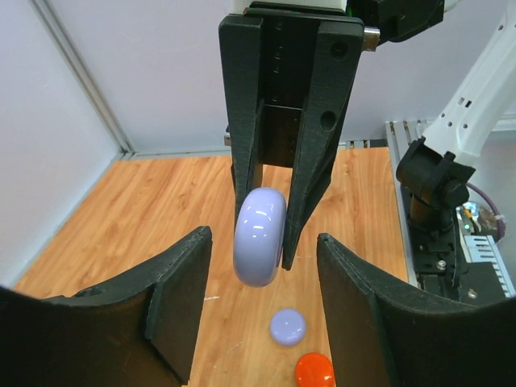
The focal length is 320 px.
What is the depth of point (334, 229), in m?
0.548
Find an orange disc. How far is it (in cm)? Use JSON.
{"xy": [314, 368], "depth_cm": 37.5}
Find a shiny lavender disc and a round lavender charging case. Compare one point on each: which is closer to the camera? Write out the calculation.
Shiny lavender disc: at (287, 326), depth ≈ 42.1 cm
Round lavender charging case: at (262, 215), depth ≈ 13.9 cm
Comparison: 13.9 < 42.1
Answer: round lavender charging case
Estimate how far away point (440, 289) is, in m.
0.434
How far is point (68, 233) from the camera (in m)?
0.683
